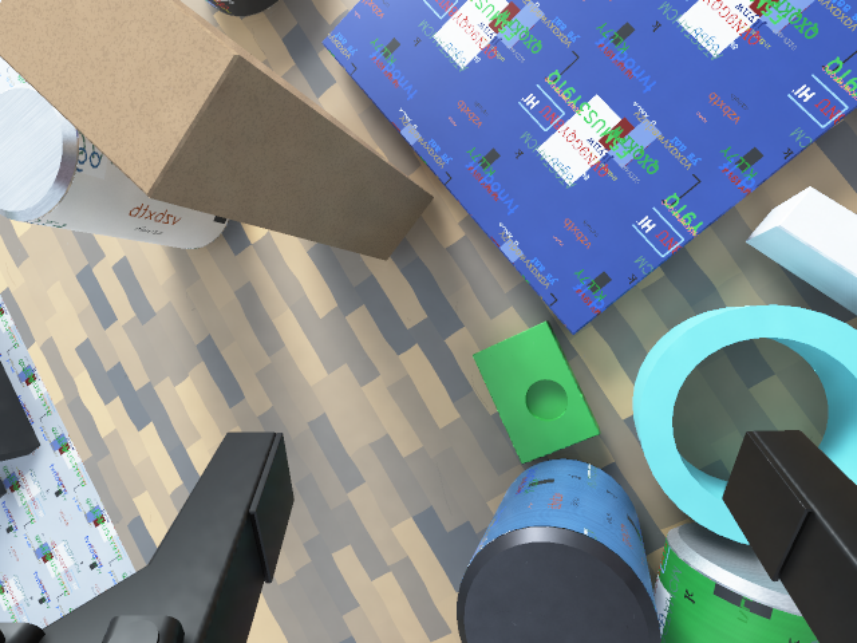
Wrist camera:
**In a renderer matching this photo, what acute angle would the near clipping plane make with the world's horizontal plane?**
17 deg

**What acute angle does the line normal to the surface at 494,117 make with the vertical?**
0 deg

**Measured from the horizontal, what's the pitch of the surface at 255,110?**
90 deg

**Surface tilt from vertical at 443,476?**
90 deg

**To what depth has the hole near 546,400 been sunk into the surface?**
0.005 m

